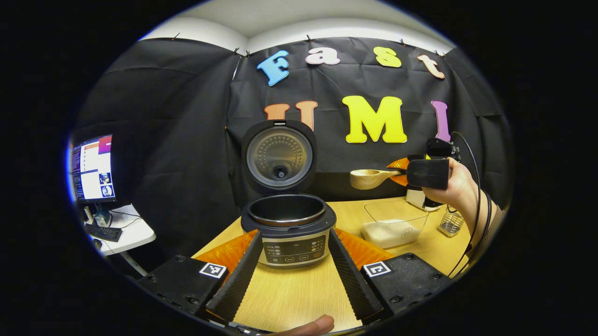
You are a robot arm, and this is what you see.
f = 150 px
Input: Compare the depth of the spot at pixel 247,108 and the spot at pixel 341,125; which is closer to the camera?
Output: The spot at pixel 341,125.
Input: In three-dimensional space, how far apart are the rice cooker located at 288,228 and the spot at pixel 341,125? Roughly is fine.
Output: 25 inches.
Input: I'm checking: the rice cooker located at 288,228 further than 5.6 inches from the camera? Return a boolean.
Output: True
